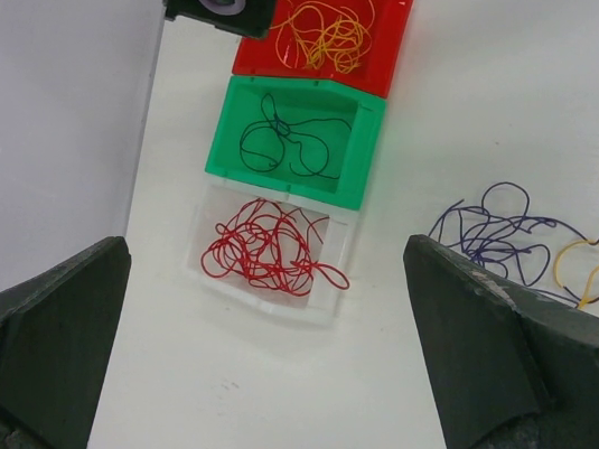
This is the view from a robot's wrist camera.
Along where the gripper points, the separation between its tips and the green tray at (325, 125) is 33.1 centimetres.
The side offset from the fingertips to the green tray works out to 6.6 centimetres right.
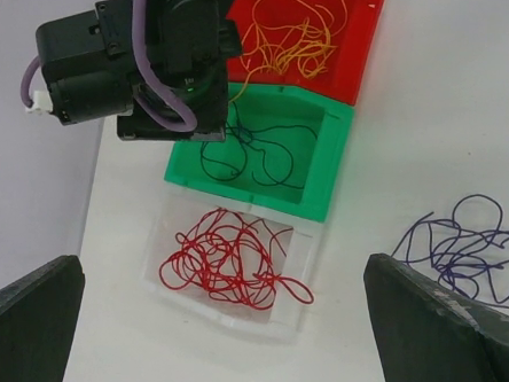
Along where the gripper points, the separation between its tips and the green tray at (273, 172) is 30.1 centimetres.
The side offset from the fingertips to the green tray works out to 5.4 centimetres right.
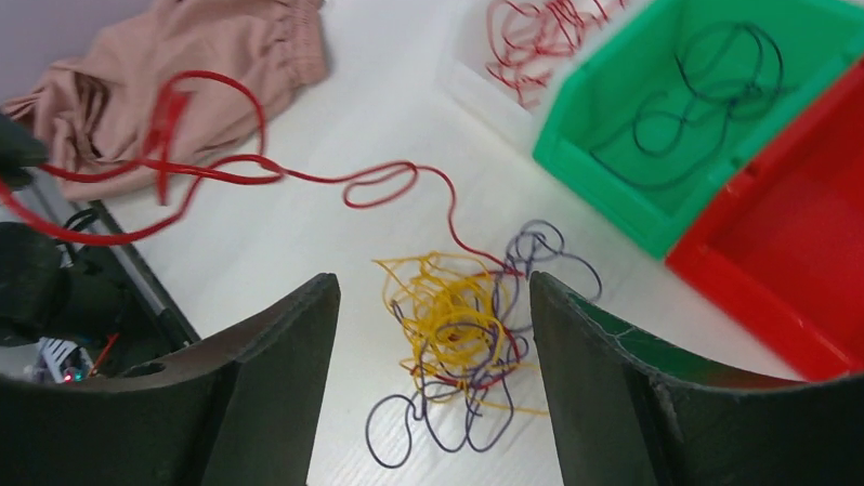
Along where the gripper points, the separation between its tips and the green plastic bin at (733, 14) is 24.2 centimetres.
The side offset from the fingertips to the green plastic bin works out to 21.1 centimetres right.
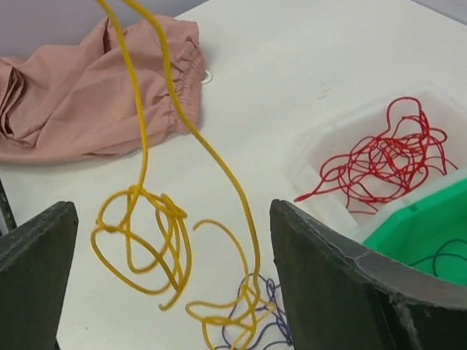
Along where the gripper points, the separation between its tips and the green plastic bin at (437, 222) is 12.9 centimetres.
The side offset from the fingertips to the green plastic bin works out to 25.4 centimetres right.
